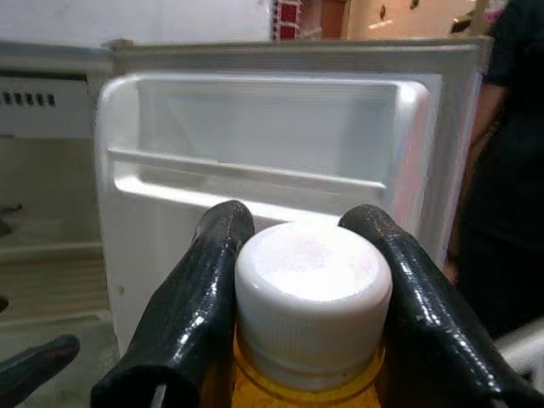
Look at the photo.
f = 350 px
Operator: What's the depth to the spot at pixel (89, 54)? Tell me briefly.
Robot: I'd estimate 0.510 meters.
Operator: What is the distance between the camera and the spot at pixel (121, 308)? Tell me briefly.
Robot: I'd say 0.490 meters.
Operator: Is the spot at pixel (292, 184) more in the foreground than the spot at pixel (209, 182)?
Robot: yes
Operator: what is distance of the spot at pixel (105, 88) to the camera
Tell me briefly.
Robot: The spot at pixel (105, 88) sits about 0.420 meters away.
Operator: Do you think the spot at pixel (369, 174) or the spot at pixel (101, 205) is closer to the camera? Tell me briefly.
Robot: Pretty sure it's the spot at pixel (369, 174).
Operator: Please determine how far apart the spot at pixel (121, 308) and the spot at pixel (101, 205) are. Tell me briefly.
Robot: It comes to 0.157 meters.
